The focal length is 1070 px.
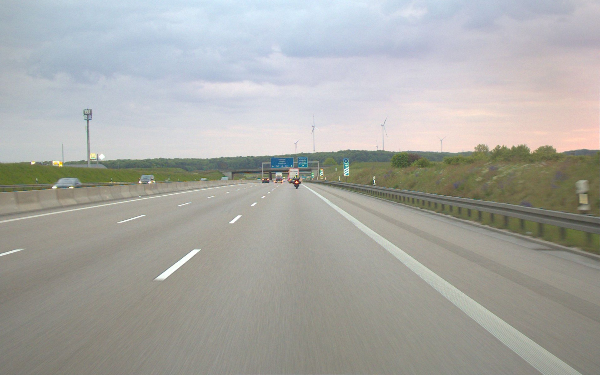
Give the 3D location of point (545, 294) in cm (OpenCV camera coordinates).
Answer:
(316, 140, 1368)

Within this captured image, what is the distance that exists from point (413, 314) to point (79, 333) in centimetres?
366

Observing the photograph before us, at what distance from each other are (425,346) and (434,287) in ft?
16.3

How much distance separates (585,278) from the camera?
51.5 ft

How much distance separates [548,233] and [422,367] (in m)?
17.0

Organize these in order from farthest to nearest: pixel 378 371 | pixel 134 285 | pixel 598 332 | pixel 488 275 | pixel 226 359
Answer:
pixel 488 275
pixel 134 285
pixel 598 332
pixel 226 359
pixel 378 371

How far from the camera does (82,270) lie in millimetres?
16629

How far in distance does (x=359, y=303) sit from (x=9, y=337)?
4.25m

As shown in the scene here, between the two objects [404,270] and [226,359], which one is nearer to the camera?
[226,359]

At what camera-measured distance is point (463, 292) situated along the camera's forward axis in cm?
1379

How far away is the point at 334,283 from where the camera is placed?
48.6ft

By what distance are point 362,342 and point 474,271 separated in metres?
7.23

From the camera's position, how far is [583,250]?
20.5 metres

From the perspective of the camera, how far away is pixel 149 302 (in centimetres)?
1253

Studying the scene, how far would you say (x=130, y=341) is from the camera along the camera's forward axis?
9659 millimetres

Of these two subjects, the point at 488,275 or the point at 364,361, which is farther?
the point at 488,275

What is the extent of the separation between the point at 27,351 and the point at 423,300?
5324mm

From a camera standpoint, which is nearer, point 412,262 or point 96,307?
point 96,307

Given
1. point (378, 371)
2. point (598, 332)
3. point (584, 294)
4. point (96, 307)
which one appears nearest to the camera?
point (378, 371)

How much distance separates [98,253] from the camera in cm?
2022

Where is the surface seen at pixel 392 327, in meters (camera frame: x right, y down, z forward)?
(0.94, 1.41, 10.58)

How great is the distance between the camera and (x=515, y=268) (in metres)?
17.3

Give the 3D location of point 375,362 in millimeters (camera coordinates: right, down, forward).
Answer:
(625, 1433, 8624)
